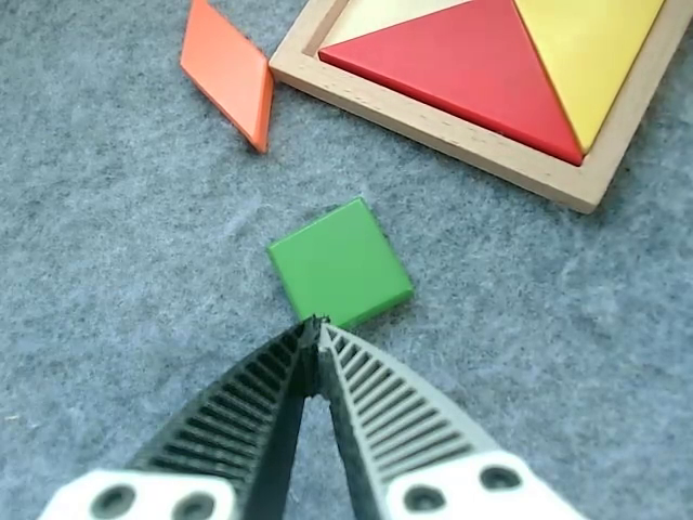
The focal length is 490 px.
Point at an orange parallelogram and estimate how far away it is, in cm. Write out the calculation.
Pixel: (227, 73)
Edge pixels: (206, 96), (258, 48)
Span in pixels = sqrt((258 - 206)^2 + (96 - 48)^2) = 71 px
True span: about 2.6 cm
Distance = focal length * true span / span in pixels = 490 * 2.6 / 71 = 17.9 cm
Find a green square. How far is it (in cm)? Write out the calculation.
Pixel: (341, 264)
Edge pixels: (287, 296), (390, 245)
Span in pixels = sqrt((390 - 287)^2 + (296 - 245)^2) = 115 px
True span: about 3.5 cm
Distance = focal length * true span / span in pixels = 490 * 3.5 / 115 = 14.9 cm
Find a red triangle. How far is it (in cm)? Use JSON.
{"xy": [454, 64], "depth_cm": 16.3}
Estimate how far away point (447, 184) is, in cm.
16.2
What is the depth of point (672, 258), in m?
0.14
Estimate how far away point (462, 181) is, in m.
0.16
